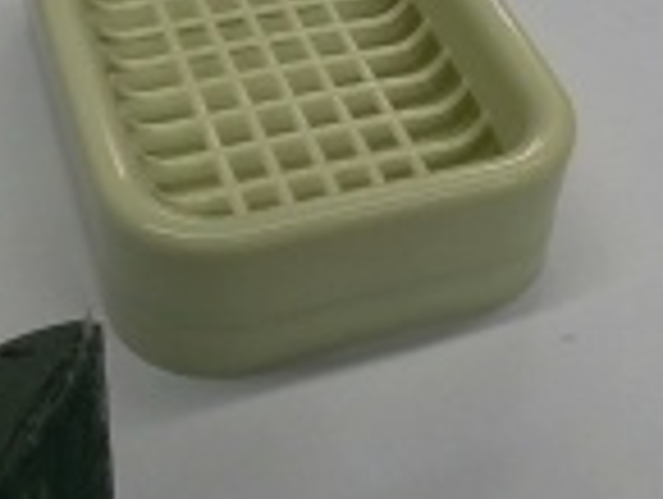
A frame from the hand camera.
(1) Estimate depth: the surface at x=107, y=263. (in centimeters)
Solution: about 16.7 centimeters
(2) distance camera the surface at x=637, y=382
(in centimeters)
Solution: about 17.8 centimeters
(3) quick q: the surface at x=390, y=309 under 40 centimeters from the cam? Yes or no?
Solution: yes
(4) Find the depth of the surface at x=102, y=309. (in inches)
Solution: about 7.2 inches
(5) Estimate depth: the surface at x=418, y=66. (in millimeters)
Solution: about 212 millimeters
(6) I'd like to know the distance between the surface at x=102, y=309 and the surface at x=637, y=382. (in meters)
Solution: about 0.098 meters
